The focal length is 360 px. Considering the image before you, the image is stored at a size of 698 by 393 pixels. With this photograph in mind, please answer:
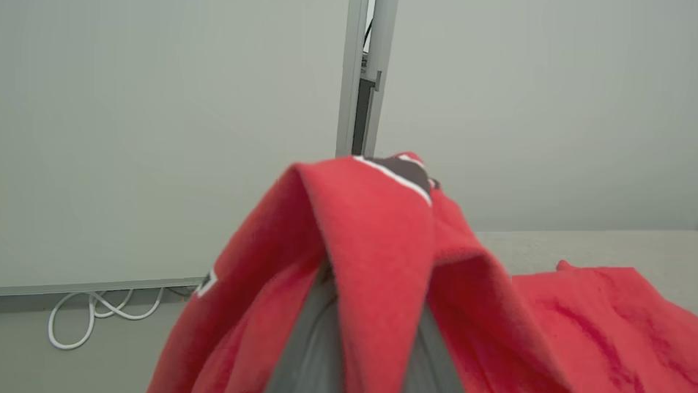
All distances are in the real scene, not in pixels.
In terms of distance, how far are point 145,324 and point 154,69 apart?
482 mm

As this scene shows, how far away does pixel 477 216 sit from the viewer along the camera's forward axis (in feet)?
2.583

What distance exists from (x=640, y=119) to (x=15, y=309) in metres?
1.363

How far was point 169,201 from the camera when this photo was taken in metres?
0.641

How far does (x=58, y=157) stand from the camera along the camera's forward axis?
1.876 feet

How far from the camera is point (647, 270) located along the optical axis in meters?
0.380

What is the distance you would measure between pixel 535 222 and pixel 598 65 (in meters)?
0.356

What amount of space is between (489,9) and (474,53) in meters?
0.071

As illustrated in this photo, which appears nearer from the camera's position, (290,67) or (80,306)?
(290,67)

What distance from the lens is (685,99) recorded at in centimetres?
73.9

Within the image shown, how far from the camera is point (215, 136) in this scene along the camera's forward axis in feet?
1.990

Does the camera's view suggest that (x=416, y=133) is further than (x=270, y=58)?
Yes

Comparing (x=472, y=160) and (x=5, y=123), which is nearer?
(x=5, y=123)

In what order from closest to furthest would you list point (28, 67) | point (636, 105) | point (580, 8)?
point (28, 67) → point (580, 8) → point (636, 105)

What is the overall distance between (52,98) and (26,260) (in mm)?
307

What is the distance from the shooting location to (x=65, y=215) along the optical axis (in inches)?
24.19

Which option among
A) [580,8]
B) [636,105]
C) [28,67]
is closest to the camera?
[28,67]

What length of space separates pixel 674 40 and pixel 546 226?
1.503ft

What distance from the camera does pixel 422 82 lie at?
62.9 cm

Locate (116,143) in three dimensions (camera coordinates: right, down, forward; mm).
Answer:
(-367, -84, 581)

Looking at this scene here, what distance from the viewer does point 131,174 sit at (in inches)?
23.87

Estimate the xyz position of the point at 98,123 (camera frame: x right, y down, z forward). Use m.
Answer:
(-0.383, -0.111, 0.563)

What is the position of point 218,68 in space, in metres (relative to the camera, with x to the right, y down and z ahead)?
(-0.198, -0.194, 0.560)
